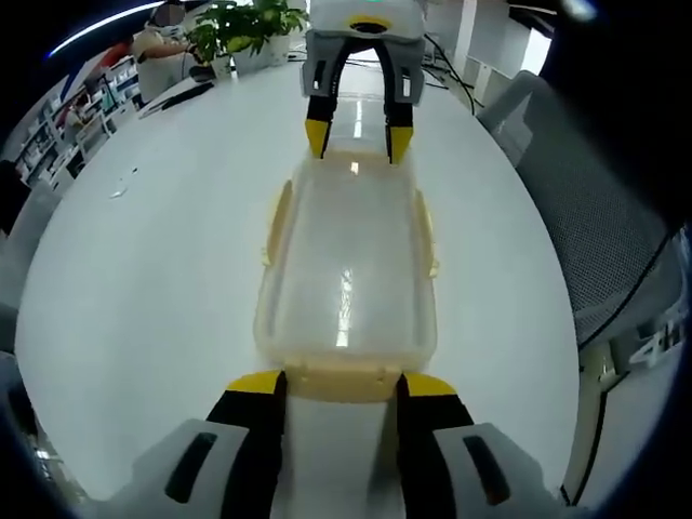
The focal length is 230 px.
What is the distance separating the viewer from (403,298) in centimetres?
14.2

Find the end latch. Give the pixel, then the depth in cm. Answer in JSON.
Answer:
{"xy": [341, 378], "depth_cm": 10.7}

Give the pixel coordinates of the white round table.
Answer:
[141, 281]

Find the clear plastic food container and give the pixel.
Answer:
(346, 270)

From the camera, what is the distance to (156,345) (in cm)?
12.3

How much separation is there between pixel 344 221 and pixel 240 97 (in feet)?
1.33

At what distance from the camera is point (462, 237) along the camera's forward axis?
0.17m

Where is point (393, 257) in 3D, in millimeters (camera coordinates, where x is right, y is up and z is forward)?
(34, 7, 152)

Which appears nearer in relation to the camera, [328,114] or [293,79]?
[328,114]

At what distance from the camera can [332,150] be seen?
21.9 cm

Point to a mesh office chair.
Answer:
[589,233]

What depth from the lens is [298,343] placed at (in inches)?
5.05

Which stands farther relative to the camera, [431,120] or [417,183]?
[431,120]

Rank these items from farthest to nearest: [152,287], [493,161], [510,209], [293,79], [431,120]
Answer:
[293,79] → [431,120] → [493,161] → [510,209] → [152,287]

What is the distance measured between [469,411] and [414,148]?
0.26 metres

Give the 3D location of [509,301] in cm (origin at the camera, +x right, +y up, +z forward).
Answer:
(13.3, -2.7, 14.6)

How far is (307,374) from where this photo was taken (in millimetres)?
107

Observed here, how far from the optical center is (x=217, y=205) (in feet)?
0.60

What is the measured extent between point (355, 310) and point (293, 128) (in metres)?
0.24

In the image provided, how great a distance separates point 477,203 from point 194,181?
11.93 inches

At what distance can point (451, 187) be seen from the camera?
7.91 inches
